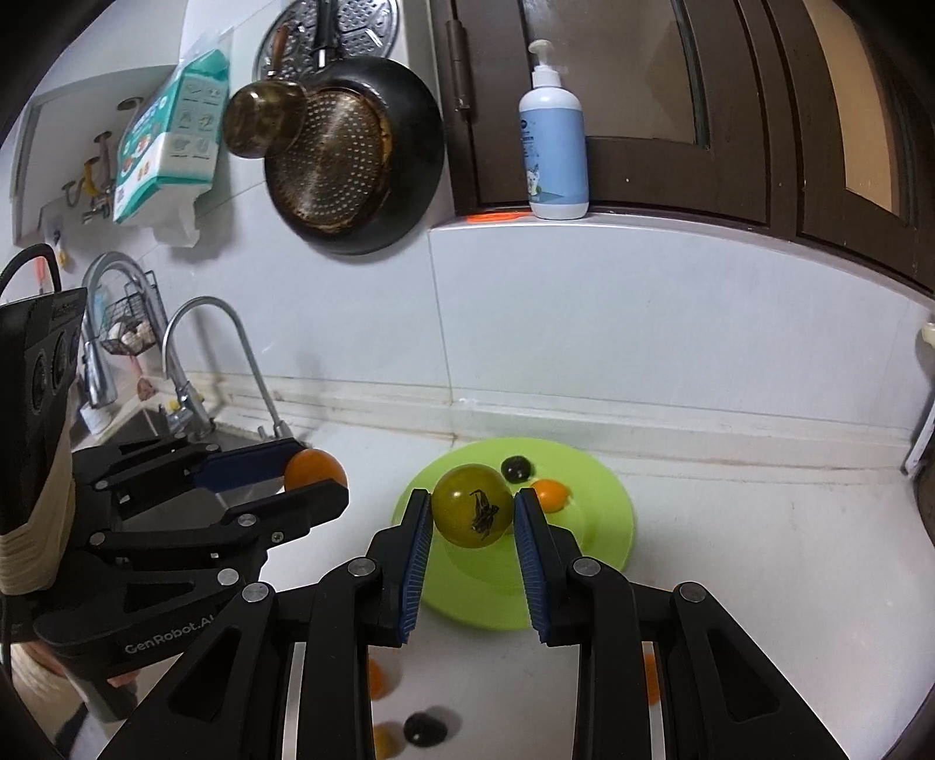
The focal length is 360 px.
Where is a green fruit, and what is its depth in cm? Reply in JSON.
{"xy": [472, 502], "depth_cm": 10.7}
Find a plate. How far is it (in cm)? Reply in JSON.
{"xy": [475, 587], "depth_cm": 26.2}
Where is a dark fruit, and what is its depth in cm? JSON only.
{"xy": [518, 468], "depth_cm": 34.9}
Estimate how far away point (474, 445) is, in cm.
39.3
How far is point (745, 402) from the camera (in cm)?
31.1
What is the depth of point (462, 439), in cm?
43.7
